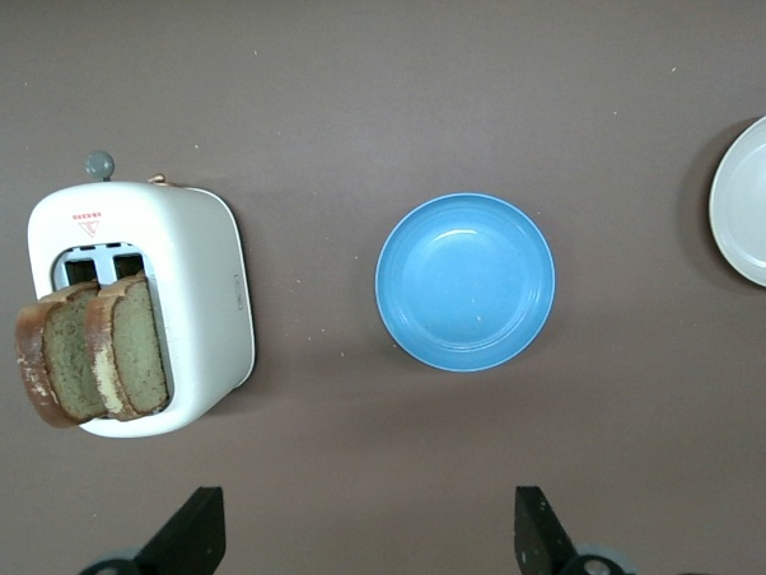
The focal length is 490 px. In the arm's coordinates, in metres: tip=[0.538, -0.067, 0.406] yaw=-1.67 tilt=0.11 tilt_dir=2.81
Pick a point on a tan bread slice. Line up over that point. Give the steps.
Tan bread slice: at (51, 353)
Going straight down, the gripper lands at: (401, 297)
Gap right in the picture ~ -0.249 m
Gap up in the picture ~ 0.000 m
Picture right, in the arm's axes = (cos(yaw), sin(yaw)) = (cos(-1.67), sin(-1.67)) = (-0.099, -0.995)
Picture up, in the arm's axes = (-sin(yaw), cos(yaw)) = (0.995, -0.099)
Move = gap right * picture right + gap up * picture up = -0.249 * (-0.099, -0.995) + 0.000 * (0.995, -0.099) = (0.025, 0.248) m
Goal = tip + move = (0.538, -0.067) + (0.025, 0.248) = (0.563, 0.181) m
Distance to move = sqrt(0.025**2 + 0.248**2) = 0.249 m
Already lined up (within 0.02 m)? 0.249 >= 0.02, so no
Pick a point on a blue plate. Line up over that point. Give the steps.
Blue plate: at (465, 272)
Going straight down, the gripper lands at: (401, 297)
Gap right in the picture ~ 0.072 m
Gap up in the picture ~ 0.027 m
Picture right, in the arm's axes = (cos(yaw), sin(yaw)) = (cos(-1.67), sin(-1.67)) = (-0.099, -0.995)
Picture up, in the arm's axes = (-sin(yaw), cos(yaw)) = (0.995, -0.099)
Move = gap right * picture right + gap up * picture up = 0.072 * (-0.099, -0.995) + 0.027 * (0.995, -0.099) = (0.020, -0.074) m
Goal = tip + move = (0.538, -0.067) + (0.020, -0.074) = (0.558, -0.141) m
Distance to move = sqrt(0.020**2 + (-0.074)**2) = 0.077 m
Already lined up (within 0.02 m)? 0.077 >= 0.02, so no
